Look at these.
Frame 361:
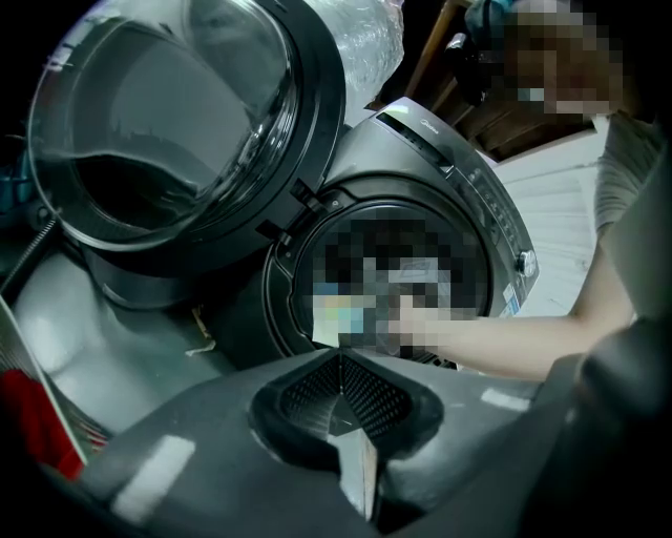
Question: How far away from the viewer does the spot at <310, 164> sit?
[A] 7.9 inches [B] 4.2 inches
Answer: A

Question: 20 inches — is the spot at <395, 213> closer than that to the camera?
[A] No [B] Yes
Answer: B

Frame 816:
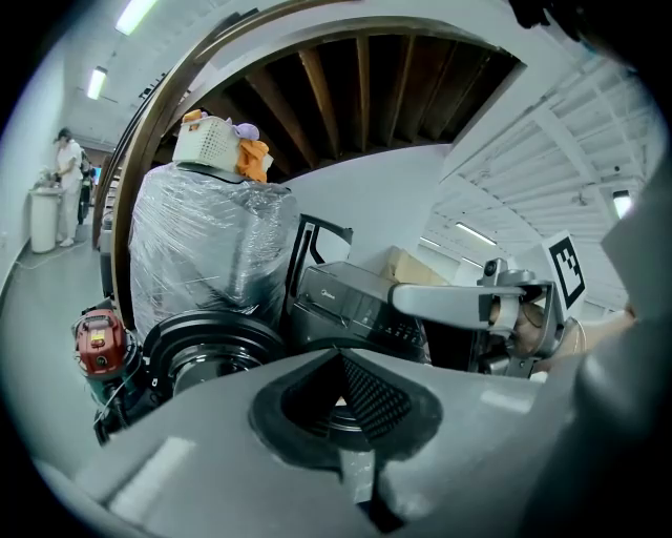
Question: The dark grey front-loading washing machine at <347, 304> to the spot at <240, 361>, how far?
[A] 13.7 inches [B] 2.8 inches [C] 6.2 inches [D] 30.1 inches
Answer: A

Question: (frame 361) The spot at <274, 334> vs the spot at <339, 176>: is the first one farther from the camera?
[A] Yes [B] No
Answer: A

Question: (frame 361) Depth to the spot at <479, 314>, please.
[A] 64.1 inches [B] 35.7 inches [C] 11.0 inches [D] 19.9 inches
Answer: C

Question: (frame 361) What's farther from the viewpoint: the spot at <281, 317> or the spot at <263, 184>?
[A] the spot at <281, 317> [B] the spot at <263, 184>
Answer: A

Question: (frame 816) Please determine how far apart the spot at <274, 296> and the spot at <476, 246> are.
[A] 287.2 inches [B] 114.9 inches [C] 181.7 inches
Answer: C

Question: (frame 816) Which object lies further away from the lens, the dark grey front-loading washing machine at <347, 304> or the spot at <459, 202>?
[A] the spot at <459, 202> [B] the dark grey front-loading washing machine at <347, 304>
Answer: A

